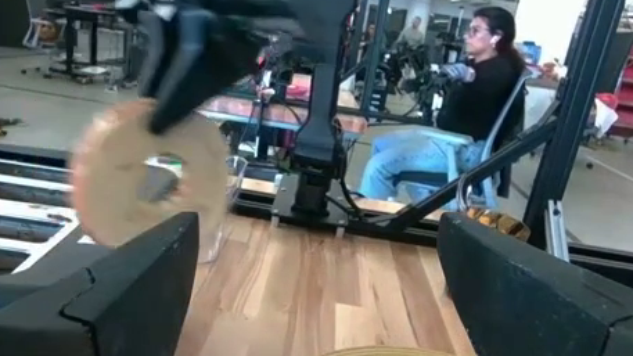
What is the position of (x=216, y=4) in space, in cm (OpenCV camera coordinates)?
(-6.3, -10.8, 27.2)

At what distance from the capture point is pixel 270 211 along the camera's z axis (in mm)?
756

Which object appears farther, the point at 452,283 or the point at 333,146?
the point at 333,146

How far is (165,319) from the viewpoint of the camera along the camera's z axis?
83 mm

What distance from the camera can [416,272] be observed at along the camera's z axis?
2.219 feet

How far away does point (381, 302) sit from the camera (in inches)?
23.03

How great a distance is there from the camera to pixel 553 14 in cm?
419.6

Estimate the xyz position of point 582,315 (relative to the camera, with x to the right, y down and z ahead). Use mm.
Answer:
(38, 19, 67)

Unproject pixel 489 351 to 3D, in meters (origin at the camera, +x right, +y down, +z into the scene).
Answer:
(0.033, 0.033, 0.091)

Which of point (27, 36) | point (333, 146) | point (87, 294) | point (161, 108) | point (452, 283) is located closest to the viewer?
point (87, 294)

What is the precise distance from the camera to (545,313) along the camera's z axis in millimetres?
75

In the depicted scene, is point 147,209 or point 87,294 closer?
point 87,294

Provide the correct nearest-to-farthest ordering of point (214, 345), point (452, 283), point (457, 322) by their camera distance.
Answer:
point (452, 283), point (214, 345), point (457, 322)

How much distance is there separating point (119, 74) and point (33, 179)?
5.55m

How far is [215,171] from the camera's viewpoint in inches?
12.17

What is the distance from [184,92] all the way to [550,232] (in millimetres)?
635

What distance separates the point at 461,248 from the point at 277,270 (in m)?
0.54

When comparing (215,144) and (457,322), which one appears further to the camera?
(457,322)

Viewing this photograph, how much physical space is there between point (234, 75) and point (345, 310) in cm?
36.1

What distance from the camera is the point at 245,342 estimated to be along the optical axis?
1.543ft

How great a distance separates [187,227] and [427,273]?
62.6 centimetres

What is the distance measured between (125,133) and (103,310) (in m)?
0.23

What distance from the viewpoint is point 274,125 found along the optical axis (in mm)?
1809
